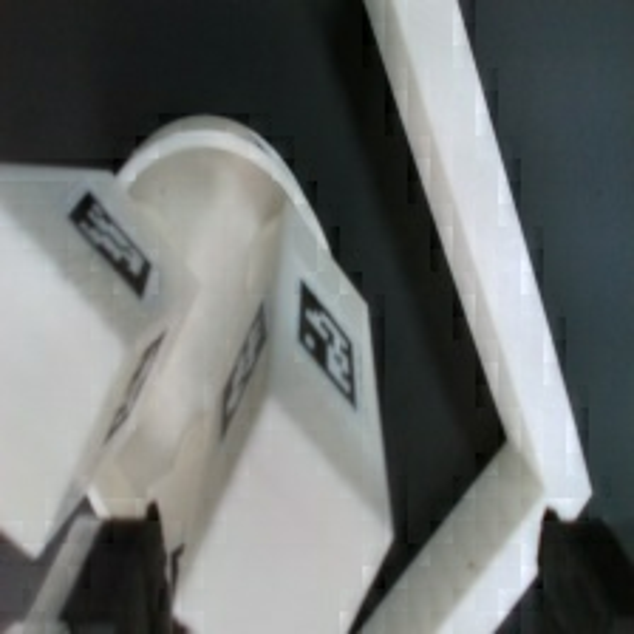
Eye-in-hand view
In terms of distance to the camera, between the seat at pixel x=213, y=176 and point x=162, y=264 the larger belongs to the seat at pixel x=213, y=176.
distance from point x=18, y=157 to the seat at pixel x=213, y=176 is roughly 7.2 centimetres
The photo places point x=18, y=157 at a depth of 16.5 centimetres.
The distance from the camera to point x=154, y=219 comes out to 16.5 centimetres.
